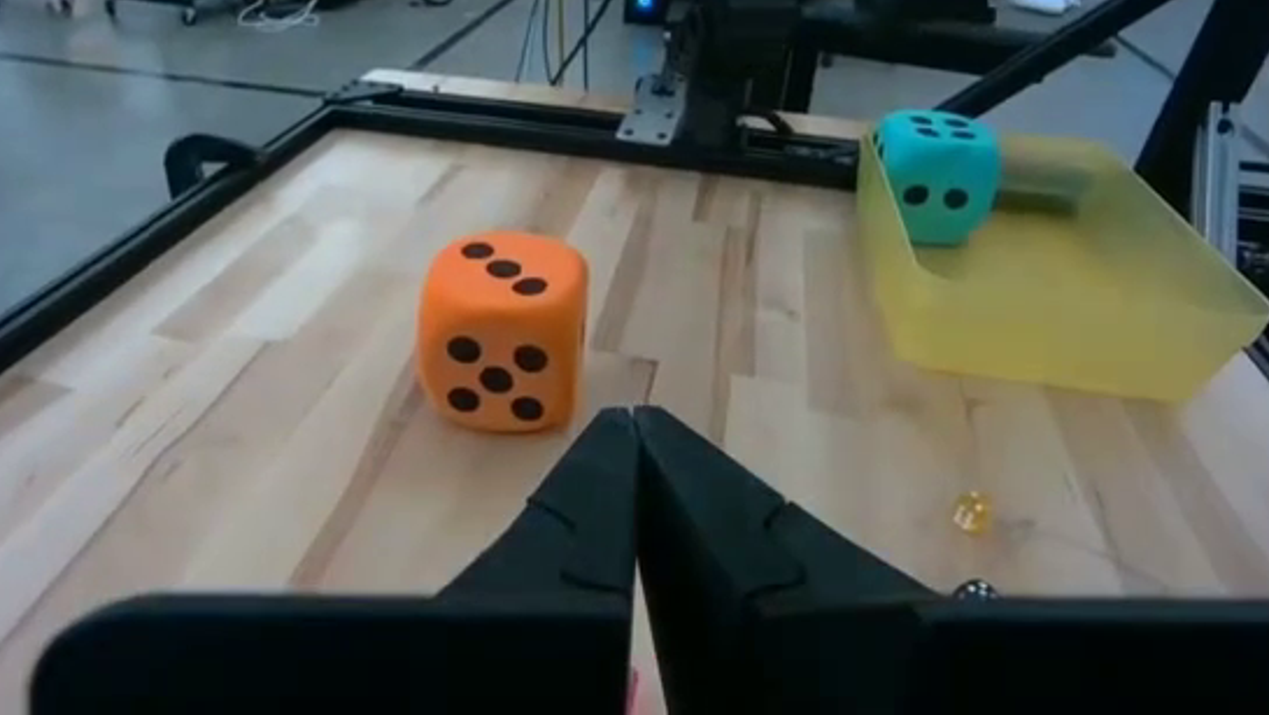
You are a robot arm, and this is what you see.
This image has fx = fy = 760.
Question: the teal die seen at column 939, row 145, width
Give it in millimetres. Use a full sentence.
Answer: A grasp on the teal die seen at column 939, row 145 requires a jaw opening of about 76 millimetres.

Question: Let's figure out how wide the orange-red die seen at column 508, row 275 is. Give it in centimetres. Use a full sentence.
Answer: The breadth of the orange-red die seen at column 508, row 275 is about 7.8 centimetres.

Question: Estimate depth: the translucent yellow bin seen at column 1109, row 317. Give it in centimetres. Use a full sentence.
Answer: The estimated depth of the translucent yellow bin seen at column 1109, row 317 from the camera is 40.7 centimetres.

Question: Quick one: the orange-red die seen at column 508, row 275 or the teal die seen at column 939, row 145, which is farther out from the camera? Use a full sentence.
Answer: When the teal die seen at column 939, row 145 and the orange-red die seen at column 508, row 275 are compared by camera distance, the farther is the teal die.

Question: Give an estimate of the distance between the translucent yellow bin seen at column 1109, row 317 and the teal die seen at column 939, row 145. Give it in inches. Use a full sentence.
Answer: A straight line from the translucent yellow bin seen at column 1109, row 317 to the teal die seen at column 939, row 145 would be 6.9 inches long.

